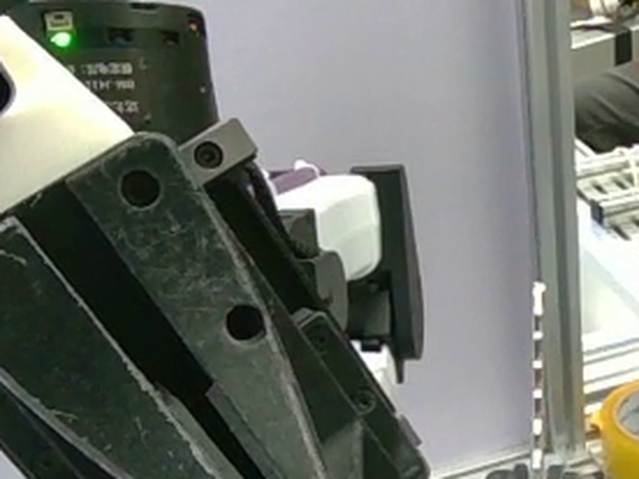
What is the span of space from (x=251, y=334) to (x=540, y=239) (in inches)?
22.66

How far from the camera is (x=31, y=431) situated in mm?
214

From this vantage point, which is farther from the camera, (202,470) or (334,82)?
(334,82)

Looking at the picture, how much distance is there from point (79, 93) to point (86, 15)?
0.062m

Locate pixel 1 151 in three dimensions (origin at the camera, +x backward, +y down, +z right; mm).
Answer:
(-223, -16, -61)

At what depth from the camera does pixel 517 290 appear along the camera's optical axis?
2.565ft

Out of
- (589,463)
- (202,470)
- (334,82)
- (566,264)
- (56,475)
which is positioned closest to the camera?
(202,470)

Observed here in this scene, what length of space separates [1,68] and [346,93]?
0.495 metres

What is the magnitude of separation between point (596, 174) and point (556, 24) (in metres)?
0.625

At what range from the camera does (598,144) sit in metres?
1.476

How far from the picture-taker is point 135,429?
19.1 centimetres

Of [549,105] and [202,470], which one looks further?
[549,105]

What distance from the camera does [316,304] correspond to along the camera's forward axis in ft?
0.783

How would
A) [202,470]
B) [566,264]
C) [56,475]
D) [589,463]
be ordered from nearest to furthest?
[202,470] < [56,475] < [566,264] < [589,463]

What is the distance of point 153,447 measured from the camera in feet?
0.619

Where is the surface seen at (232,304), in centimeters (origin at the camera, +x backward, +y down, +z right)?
(-19.9, 1.3, -1.5)

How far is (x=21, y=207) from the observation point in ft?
0.701

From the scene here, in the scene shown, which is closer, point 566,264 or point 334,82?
point 334,82

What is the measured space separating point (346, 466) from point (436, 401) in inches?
24.18

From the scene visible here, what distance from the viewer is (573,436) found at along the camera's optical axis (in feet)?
2.719

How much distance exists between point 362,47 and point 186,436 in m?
0.531

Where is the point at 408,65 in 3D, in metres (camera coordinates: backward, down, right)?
(-0.700, -0.117, 0.063)

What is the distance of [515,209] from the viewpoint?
755 mm
